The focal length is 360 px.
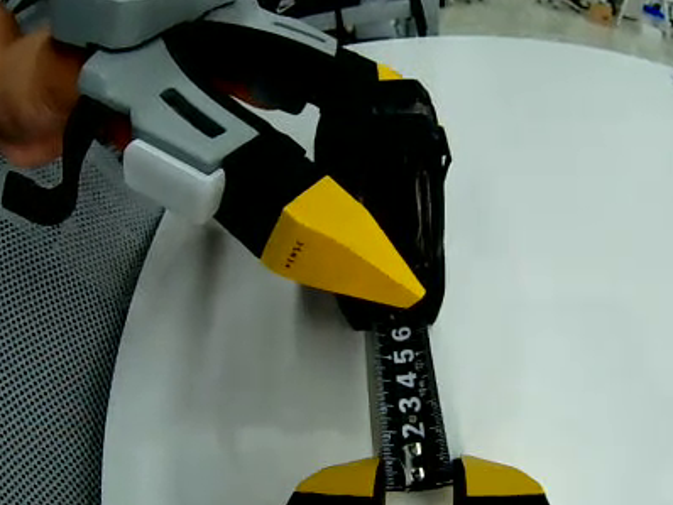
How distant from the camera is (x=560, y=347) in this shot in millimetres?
130

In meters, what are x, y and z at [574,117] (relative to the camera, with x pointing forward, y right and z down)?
(0.231, 0.186, -0.117)

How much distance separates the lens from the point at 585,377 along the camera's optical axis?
11.9 cm

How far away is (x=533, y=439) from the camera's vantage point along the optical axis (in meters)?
0.11

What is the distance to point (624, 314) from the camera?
5.08 inches

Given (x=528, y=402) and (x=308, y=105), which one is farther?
(x=308, y=105)

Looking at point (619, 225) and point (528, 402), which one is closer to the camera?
point (528, 402)

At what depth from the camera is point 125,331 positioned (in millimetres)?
195

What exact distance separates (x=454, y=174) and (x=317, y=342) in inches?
5.15

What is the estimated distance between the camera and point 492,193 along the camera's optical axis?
19.5 cm

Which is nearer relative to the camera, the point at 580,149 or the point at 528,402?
the point at 528,402

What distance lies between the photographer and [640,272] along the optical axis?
139 millimetres

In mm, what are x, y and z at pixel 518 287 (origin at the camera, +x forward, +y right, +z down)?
(154, 86, 16)

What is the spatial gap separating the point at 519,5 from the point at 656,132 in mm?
3608

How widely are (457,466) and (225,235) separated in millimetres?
186

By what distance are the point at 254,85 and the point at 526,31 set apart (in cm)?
283.9

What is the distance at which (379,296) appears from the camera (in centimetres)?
11.1
